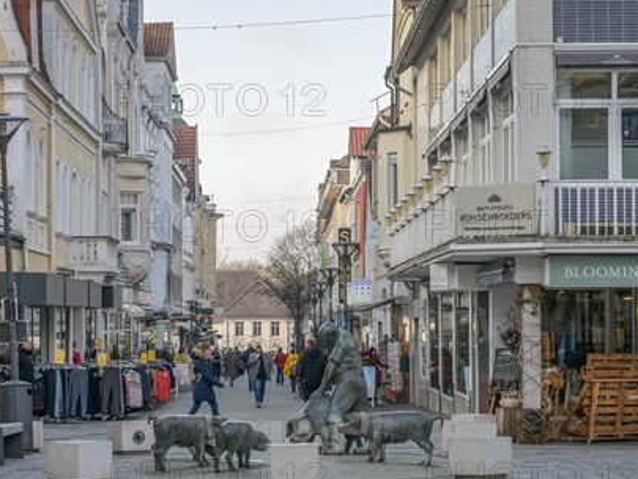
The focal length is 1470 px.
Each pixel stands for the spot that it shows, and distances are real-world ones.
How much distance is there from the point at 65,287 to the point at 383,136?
13525 millimetres

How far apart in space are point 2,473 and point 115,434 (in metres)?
3.12

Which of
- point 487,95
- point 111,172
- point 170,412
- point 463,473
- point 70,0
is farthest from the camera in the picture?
point 111,172

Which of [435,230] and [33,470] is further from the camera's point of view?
[435,230]

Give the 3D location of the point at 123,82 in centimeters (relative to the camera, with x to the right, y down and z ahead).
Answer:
(-768, -617, 5755)

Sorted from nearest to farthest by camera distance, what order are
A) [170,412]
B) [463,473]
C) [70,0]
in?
[463,473], [170,412], [70,0]

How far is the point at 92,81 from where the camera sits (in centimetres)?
4728

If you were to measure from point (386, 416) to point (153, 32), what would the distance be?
2330 inches

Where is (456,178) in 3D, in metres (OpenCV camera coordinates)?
(2.93, -1.30, 31.55)

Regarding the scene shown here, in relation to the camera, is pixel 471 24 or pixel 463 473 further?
pixel 471 24

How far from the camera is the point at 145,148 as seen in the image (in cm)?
6648

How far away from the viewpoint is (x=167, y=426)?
18165mm

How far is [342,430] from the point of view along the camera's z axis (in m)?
19.7

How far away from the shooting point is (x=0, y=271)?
3106cm

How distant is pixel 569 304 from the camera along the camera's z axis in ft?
79.0

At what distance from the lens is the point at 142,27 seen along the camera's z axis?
6521 centimetres

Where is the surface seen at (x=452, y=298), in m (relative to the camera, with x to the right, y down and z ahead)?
(2.93, 1.29, 32.17)

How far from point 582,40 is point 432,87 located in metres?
14.7

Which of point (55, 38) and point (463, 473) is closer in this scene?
point (463, 473)

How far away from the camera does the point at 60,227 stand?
40.6 metres

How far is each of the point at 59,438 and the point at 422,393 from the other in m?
15.0

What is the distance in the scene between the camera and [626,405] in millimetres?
22910

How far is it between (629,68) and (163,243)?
49430mm
